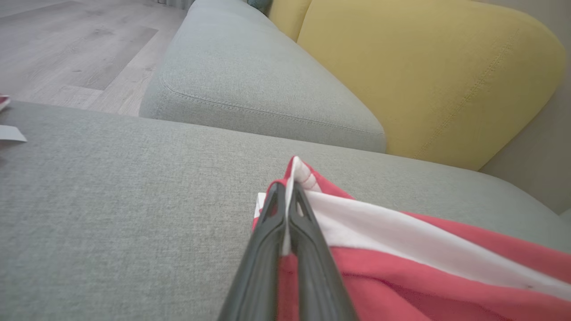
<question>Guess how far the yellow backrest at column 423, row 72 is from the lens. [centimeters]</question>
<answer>about 53.5 centimeters</answer>
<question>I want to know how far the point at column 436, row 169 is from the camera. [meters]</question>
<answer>about 0.369 meters</answer>
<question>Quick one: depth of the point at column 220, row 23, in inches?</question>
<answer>about 30.9 inches</answer>
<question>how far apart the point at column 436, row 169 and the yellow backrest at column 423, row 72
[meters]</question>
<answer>about 0.308 meters</answer>
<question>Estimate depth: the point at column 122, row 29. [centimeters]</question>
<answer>about 146.5 centimeters</answer>
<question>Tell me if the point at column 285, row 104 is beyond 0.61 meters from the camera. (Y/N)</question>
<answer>N</answer>
